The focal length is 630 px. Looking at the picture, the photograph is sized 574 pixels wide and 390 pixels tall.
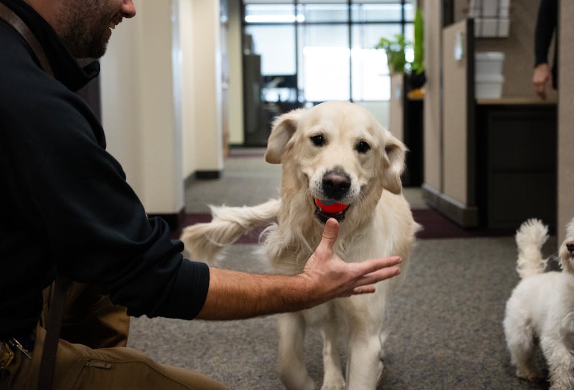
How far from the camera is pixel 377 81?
13.7m

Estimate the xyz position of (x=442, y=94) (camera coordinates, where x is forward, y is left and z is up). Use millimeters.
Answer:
(4906, -1216, 787)

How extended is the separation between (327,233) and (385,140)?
1.82ft

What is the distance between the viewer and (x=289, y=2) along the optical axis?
13.6m

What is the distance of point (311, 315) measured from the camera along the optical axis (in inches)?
66.0

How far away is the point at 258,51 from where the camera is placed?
13769mm

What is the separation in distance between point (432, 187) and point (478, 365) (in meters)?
3.27

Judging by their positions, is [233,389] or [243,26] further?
[243,26]

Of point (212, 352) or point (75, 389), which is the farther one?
point (212, 352)

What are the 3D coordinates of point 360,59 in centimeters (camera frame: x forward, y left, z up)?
(1371, -160, 295)

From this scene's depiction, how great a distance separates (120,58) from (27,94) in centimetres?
294

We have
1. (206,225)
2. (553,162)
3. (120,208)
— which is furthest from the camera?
(553,162)

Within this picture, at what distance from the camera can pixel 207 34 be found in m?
7.96

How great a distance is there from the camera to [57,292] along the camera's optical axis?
3.68ft

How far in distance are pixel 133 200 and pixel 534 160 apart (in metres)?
3.90

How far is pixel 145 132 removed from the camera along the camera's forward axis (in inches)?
176

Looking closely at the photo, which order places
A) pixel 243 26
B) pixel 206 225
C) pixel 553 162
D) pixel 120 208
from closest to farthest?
pixel 120 208, pixel 206 225, pixel 553 162, pixel 243 26

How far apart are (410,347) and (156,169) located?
262 cm

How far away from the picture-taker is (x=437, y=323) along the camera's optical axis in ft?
8.72

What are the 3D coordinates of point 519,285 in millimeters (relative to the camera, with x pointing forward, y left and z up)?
(2191, -802, -313)

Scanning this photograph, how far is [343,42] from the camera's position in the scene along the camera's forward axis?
541 inches

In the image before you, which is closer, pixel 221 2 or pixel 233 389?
pixel 233 389

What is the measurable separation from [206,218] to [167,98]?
1.12 m
